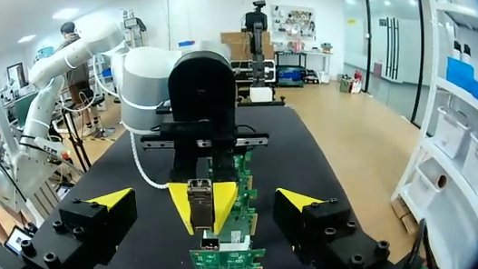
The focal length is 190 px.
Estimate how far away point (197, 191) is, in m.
0.11
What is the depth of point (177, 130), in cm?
19.3
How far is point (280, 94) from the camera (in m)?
3.23
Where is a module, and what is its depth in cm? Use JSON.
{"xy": [200, 196], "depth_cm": 10.8}
